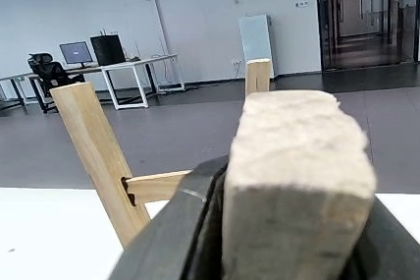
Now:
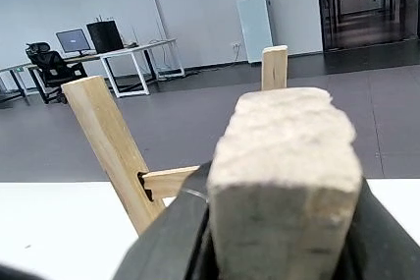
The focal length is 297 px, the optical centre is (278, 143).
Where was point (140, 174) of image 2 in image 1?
[124, 179]
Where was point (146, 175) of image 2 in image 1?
[130, 180]
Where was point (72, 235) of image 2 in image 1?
[57, 239]
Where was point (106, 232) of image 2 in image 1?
[91, 237]
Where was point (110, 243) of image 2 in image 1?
[94, 247]
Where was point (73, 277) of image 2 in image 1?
[54, 279]
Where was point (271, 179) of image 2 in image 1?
moved
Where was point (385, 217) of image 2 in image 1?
on the gripper
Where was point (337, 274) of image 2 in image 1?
on the gripper
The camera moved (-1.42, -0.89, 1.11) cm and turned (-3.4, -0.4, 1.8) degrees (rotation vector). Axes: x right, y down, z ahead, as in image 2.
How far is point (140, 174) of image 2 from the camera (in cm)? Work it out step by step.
In image 1: (124, 179)
Lens distortion: small
Corrected for the turn = (124, 179) rotated by (3.4, 0.4, -1.8) degrees = (128, 166)
Disparity in x = 128 - 140 = -12 px
Pixels from centre = 128 - 278 = -150 px
Depth = (focal length * move right - pixels from centre * move ahead) / disparity = (297 * (-1.42) - (-150) * 1.11) / (-12) = (-421.74 - (-166.5)) / (-12) = -255.24 / (-12) = 21.3 cm
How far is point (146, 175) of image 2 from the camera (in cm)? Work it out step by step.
In image 1: (130, 180)
Lens distortion: small
Corrected for the turn = (130, 180) rotated by (3.4, 0.4, -1.8) degrees = (134, 167)
Disparity in x = 134 - 146 = -12 px
Pixels from centre = 134 - 278 = -144 px
Depth = (focal length * move right - pixels from centre * move ahead) / disparity = (297 * (-1.42) - (-144) * 1.11) / (-12) = (-421.74 - (-159.84)) / (-12) = -261.9 / (-12) = 21.8 cm
